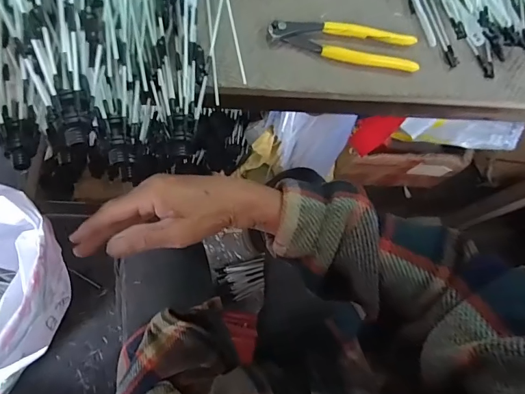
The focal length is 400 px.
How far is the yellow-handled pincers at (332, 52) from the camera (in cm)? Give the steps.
Edge pixels: (266, 37), (419, 64)
Actual span: about 17.1 cm
Span in pixels = sqrt((419 - 266)^2 + (64 - 37)^2) = 155 px
Distance from the camera = focal length * actual span / span in pixels = 400 * 17.1 / 155 = 44.1 cm
